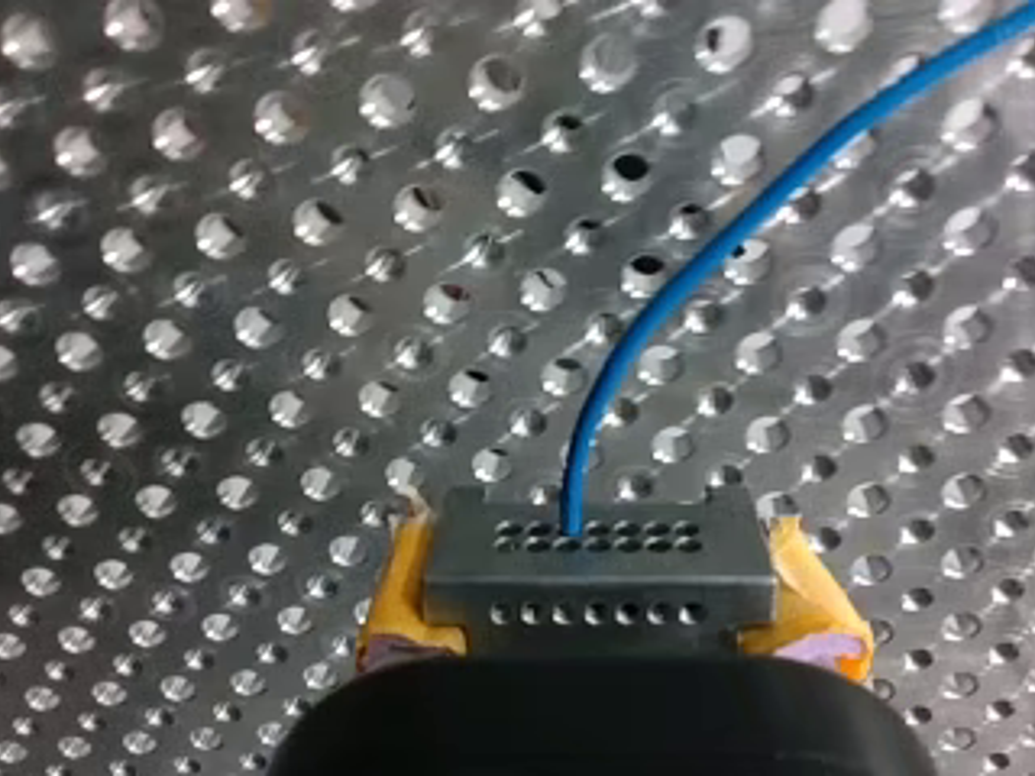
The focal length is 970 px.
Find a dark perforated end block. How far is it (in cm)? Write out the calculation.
Pixel: (645, 590)
Endpoints: (428, 572), (771, 572)
Size in the image = 771 - 428 = 343 px
True size ≈ 4.0 cm
Distance from the camera = focal length · true size / size in the image = 970 · 4.0 / 343 = 11.3 cm
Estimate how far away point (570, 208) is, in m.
0.18
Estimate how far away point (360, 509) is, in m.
0.23
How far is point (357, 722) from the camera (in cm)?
7.8
